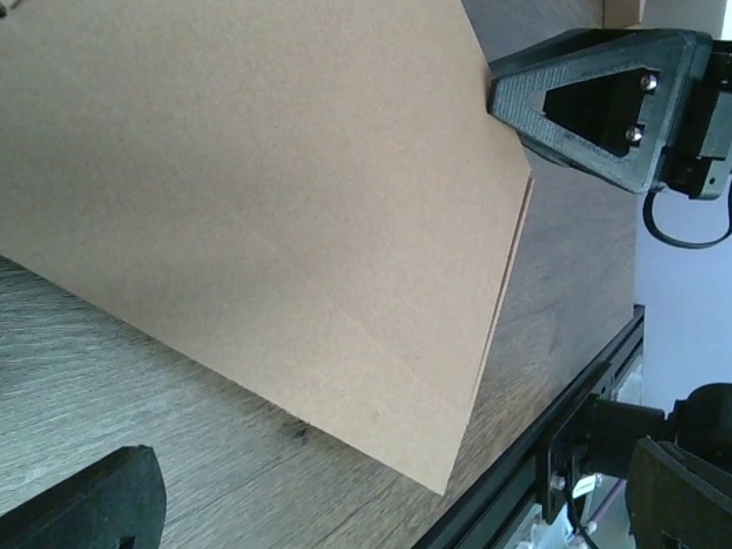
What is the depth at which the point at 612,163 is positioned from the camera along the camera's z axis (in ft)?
0.736

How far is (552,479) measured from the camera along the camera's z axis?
15.25 inches

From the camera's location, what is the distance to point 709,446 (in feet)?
1.198

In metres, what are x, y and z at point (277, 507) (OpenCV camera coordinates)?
(-0.030, 0.078, 0.182)

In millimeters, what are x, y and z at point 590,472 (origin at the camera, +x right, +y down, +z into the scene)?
(189, 166, 440)

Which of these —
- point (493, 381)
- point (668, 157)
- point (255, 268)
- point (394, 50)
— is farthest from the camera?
point (493, 381)

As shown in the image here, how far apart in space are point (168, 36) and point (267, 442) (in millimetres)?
123

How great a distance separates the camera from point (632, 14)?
1.493ft

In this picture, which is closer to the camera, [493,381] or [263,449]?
[263,449]

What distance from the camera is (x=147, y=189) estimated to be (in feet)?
0.352

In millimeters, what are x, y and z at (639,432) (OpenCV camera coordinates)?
(215, 124, 410)

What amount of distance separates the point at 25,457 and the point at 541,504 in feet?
1.184

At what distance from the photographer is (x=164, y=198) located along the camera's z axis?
0.110 meters

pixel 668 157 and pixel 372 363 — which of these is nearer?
pixel 372 363

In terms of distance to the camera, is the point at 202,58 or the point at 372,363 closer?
the point at 202,58

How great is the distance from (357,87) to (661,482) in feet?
0.410

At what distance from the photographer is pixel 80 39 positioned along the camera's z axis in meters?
0.096

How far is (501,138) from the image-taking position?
23.4cm

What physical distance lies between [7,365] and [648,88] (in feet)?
0.771

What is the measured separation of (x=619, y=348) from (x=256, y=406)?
1.759 feet

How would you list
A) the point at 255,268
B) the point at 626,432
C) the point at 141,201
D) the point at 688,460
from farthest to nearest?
the point at 626,432, the point at 255,268, the point at 141,201, the point at 688,460

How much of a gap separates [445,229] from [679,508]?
0.448 ft

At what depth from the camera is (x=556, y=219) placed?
15.71 inches
